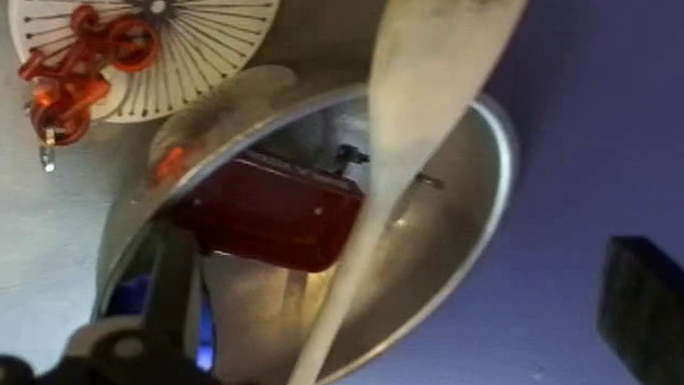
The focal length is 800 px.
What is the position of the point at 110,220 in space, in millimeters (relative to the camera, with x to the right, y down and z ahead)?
(-98, 12, 330)

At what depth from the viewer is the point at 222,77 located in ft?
1.10

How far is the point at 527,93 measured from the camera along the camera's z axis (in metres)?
0.37

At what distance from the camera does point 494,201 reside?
0.39m

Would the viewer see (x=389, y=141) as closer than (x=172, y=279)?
No

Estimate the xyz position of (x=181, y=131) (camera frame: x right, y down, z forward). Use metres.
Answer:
(-0.062, -0.023, 0.304)

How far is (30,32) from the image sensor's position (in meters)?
0.27

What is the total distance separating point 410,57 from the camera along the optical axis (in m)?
0.27

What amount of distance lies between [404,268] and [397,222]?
0.089ft

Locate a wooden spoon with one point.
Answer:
[456,10]

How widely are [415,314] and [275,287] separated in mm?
76

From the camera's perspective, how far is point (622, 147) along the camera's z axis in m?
0.35

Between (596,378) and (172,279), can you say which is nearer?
(172,279)

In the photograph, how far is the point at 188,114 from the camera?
12.36 inches

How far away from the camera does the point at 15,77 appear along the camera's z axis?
28.9cm

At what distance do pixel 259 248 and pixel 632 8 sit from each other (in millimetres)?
184

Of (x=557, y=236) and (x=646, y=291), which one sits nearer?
(x=646, y=291)

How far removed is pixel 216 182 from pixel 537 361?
0.20 m
